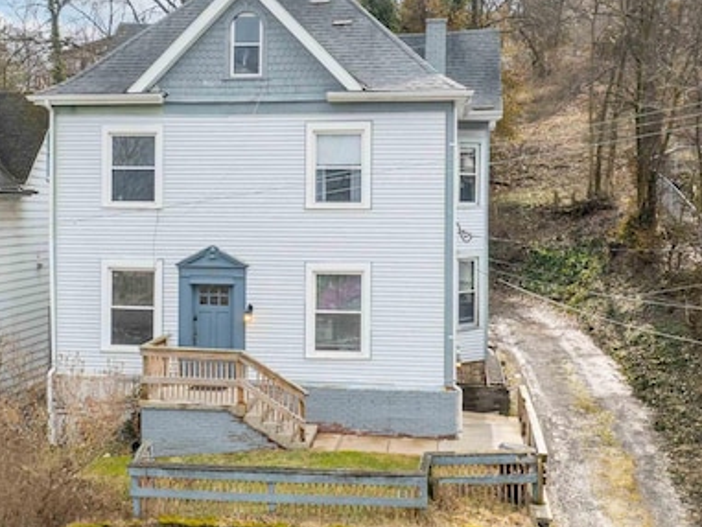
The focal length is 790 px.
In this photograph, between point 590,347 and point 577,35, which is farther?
point 577,35

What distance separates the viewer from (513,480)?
40.6 ft

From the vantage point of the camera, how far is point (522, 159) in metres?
34.5

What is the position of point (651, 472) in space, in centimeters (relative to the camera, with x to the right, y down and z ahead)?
(625, 434, 1682)

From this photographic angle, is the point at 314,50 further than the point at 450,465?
Yes

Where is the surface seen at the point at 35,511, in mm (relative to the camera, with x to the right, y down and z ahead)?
(-4852, 3806, 12205)

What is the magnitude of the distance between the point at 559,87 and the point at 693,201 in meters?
17.9

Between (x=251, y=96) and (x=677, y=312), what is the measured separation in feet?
44.3

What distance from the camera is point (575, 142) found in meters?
34.6

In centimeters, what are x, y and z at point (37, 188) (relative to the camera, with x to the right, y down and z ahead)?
(-838, -200, 2081)

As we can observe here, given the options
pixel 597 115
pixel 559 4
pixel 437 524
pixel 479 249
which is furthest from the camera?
pixel 559 4

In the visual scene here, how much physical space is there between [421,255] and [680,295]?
10.0 meters

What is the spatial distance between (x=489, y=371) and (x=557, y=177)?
16203 mm

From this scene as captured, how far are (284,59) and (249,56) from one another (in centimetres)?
75

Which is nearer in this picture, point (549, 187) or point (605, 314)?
point (605, 314)

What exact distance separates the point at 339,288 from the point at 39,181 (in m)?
9.90

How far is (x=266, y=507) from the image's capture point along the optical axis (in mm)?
12116

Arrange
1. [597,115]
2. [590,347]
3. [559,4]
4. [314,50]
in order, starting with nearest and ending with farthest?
1. [314,50]
2. [590,347]
3. [597,115]
4. [559,4]

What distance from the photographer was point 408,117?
15610 millimetres

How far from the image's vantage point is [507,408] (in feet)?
59.8

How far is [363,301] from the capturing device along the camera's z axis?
1590 centimetres

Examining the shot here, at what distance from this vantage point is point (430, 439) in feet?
52.0

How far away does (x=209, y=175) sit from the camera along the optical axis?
1621cm
